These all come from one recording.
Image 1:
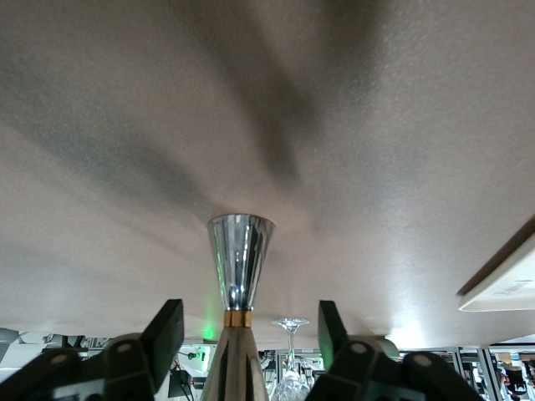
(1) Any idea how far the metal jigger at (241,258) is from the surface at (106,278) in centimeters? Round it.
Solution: 19 centimeters
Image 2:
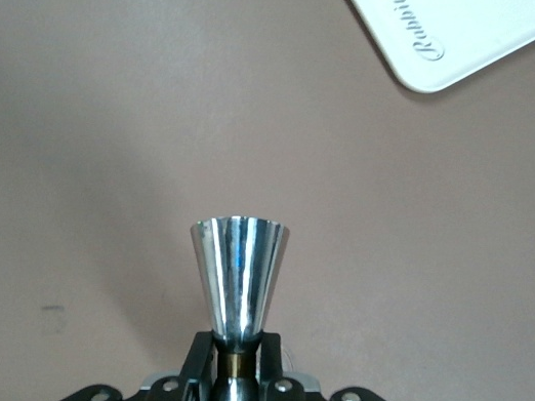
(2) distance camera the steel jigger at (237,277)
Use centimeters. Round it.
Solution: 14 centimeters
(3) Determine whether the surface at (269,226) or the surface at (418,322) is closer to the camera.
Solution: the surface at (269,226)
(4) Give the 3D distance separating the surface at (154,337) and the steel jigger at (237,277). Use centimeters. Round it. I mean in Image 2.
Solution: 25 centimeters
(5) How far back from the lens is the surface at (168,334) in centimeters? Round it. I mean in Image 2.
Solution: 35 centimeters
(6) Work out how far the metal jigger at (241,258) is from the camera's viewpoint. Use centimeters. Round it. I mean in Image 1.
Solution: 18 centimeters
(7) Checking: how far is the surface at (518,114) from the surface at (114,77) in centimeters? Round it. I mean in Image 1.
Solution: 13 centimeters
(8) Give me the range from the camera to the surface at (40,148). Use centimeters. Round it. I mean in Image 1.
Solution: 12 centimeters
